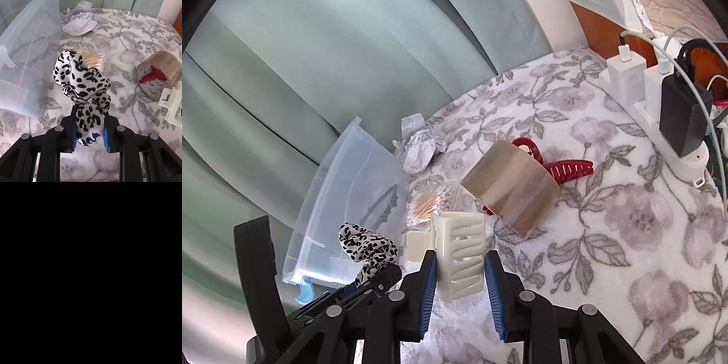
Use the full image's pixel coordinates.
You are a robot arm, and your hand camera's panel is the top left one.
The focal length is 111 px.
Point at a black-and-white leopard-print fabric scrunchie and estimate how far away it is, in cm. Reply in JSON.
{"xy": [82, 85], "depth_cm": 8.6}
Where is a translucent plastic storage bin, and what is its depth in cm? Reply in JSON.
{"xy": [4, 56], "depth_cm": 6.7}
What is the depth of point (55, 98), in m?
0.214
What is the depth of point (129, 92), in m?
0.212
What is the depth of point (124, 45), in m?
0.274
